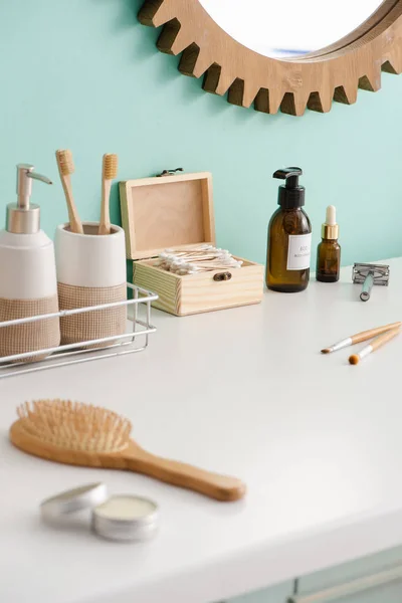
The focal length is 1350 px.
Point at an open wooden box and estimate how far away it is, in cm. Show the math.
Position in the image: (185, 230)
Edges: (137, 180), (223, 308)
Span in the image = √((223 - 137)² + (308 - 180)²) = 154 px
True span ≈ 17.6 cm
Distance from the camera = focal length × true span / span in the image = 1350 × 17.6 / 154 = 154.3 cm
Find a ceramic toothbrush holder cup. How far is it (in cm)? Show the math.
Position in the image: (90, 282)
Edges: (88, 222), (92, 347)
Span in the image = √((92 - 88)² + (347 - 222)²) = 125 px
True span ≈ 12.2 cm
Distance from the camera = focal length × true span / span in the image = 1350 × 12.2 / 125 = 131.8 cm
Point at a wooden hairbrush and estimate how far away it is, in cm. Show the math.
Position in the image: (107, 446)
Edges: (18, 414), (243, 492)
Span in the image = √((243 - 18)² + (492 - 414)²) = 238 px
True span ≈ 19.5 cm
Distance from the camera = focal length × true span / span in the image = 1350 × 19.5 / 238 = 110.6 cm
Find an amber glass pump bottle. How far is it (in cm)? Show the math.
Position in the image: (288, 237)
Edges: (286, 292), (291, 168)
Span in the image = √((291 - 286)² + (292 - 168)²) = 124 px
True span ≈ 14.3 cm
Distance from the camera = focal length × true span / span in the image = 1350 × 14.3 / 124 = 155.7 cm
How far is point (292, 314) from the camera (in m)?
1.490
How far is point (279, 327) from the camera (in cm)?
144.0
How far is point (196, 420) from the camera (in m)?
1.185
